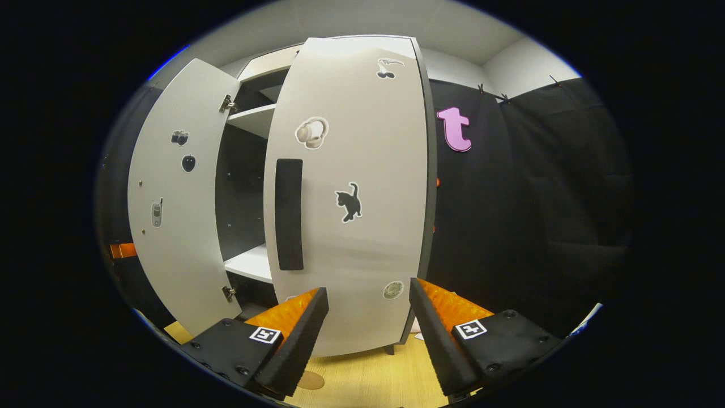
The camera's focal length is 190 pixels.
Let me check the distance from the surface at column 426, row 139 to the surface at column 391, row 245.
23.6 cm

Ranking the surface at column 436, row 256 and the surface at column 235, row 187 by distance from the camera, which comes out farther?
the surface at column 436, row 256

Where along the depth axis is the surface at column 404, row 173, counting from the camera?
30.8 cm

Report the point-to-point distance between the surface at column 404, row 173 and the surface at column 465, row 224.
71.6 cm

